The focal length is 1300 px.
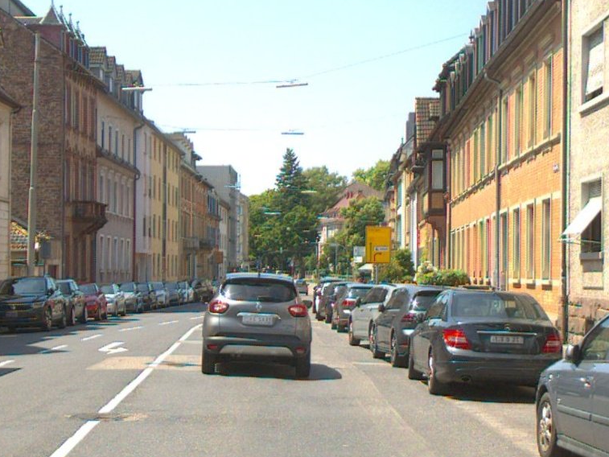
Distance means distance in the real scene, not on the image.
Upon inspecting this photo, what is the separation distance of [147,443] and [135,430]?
1.03 meters

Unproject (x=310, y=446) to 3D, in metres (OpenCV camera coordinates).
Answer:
(0.06, 1.88, 11.68)

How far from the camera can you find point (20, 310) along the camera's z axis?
37.6 m

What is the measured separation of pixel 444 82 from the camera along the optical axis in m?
66.3

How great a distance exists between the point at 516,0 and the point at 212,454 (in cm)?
2817

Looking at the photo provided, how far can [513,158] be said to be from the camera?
37.2 meters

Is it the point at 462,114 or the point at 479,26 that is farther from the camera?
the point at 462,114

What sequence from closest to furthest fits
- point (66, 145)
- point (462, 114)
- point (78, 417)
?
point (78, 417), point (462, 114), point (66, 145)

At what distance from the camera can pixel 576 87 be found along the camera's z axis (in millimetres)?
28634

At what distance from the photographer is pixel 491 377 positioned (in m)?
17.7

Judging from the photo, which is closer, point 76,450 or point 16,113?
point 76,450

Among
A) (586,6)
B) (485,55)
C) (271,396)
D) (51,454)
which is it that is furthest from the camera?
(485,55)

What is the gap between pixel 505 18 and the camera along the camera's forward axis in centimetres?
3949

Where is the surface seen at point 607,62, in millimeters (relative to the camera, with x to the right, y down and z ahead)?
(5995, -3127, 26054)

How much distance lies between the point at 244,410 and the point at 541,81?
20.1 metres

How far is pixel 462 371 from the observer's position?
1716 centimetres

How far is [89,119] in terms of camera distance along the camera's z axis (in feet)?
233

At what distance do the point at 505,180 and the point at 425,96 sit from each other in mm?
35700

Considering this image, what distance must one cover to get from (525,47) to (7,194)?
25.2 metres

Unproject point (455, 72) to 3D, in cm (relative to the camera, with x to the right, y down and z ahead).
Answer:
(645, -634, 5607)

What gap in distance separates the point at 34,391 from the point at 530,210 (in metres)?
20.6

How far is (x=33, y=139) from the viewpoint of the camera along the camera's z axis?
55938 mm

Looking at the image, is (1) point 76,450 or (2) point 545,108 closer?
(1) point 76,450
